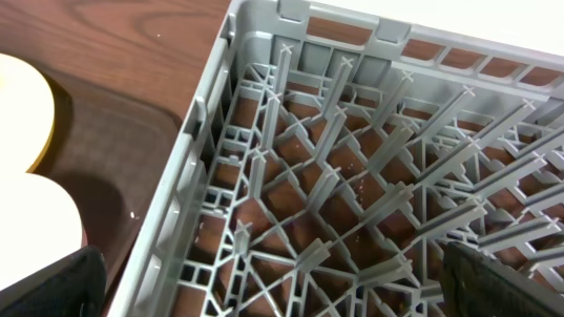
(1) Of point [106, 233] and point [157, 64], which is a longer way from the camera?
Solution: Point [157, 64].
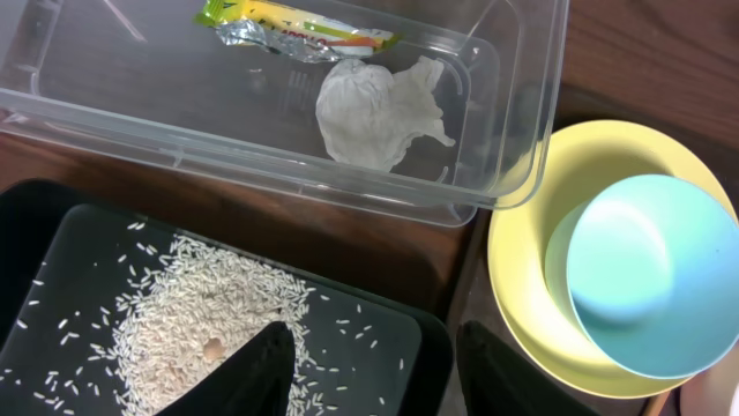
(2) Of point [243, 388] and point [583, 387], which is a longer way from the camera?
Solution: Point [583, 387].
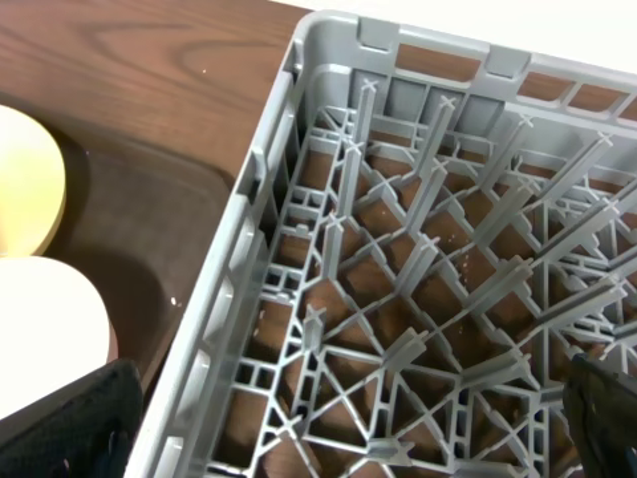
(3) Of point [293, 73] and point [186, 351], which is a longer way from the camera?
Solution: Point [293, 73].
